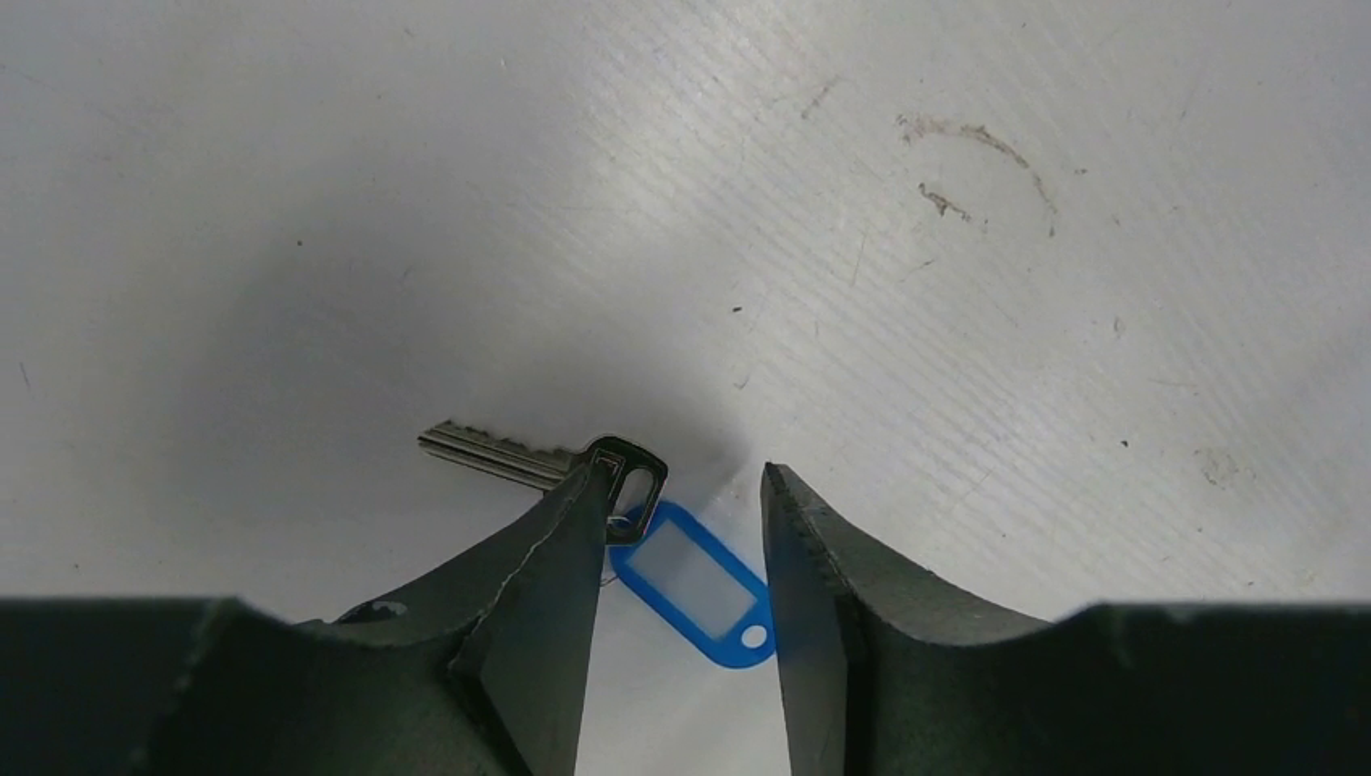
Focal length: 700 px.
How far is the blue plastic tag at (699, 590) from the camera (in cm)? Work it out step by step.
Actual size ≈ 2.4 cm
Opposite edges: (669, 623), (733, 555)
Apparent size = sqrt((733 - 669)^2 + (623 - 555)^2) = 93 px
Distance from the camera = focal length * actual size / apparent size = 700 * 2.4 / 93 = 18.1 cm
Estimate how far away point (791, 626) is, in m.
0.109
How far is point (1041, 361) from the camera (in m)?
0.173
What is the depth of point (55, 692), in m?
0.031
